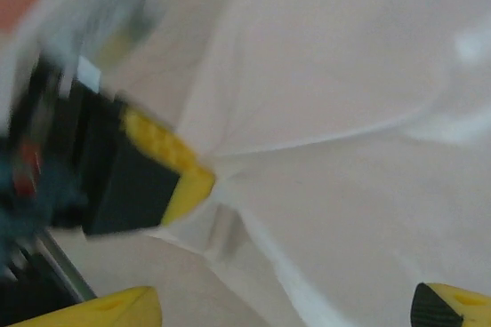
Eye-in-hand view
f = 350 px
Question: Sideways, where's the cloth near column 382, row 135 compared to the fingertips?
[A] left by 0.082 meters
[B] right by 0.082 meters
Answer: B

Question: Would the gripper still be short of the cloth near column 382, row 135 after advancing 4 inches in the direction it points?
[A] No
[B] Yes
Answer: B

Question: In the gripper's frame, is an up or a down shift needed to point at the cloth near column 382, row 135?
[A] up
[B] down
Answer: B

